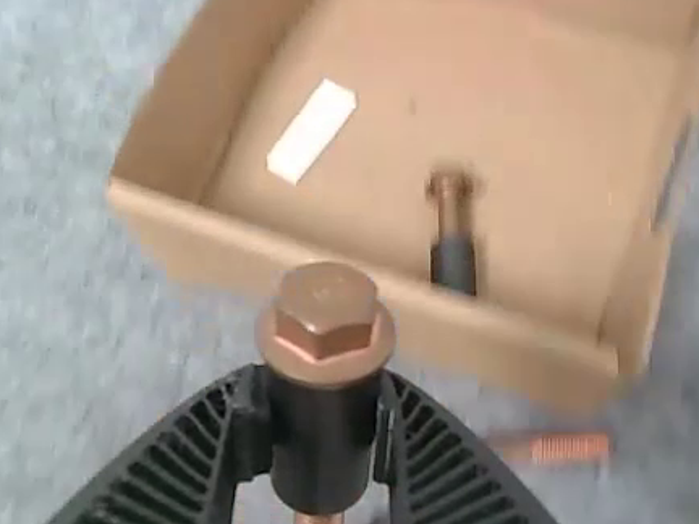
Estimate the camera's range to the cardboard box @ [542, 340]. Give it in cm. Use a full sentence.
From where the picture was taken, the cardboard box @ [542, 340] is about 21.9 cm away.
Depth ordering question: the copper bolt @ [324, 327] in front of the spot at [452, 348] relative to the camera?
Yes.
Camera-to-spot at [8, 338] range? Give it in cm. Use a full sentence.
The z-distance from the camera to the spot at [8, 338] is 31.2 cm.
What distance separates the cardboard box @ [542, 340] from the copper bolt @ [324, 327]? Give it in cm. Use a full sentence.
The straight-line distance between the cardboard box @ [542, 340] and the copper bolt @ [324, 327] is 13.3 cm.
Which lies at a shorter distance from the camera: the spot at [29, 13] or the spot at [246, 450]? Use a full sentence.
When the spot at [29, 13] and the spot at [246, 450] are compared by distance to the camera, the closer is the spot at [246, 450].
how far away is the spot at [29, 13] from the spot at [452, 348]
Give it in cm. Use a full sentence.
Going straight from the spot at [452, 348] to the spot at [29, 13] covers 29.8 cm.
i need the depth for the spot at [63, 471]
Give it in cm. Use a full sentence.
Along the camera's viewing axis, the spot at [63, 471] is 28.6 cm out.
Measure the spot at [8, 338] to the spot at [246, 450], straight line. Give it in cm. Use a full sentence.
A string stretched from the spot at [8, 338] to the spot at [246, 450] would measure 23.6 cm.
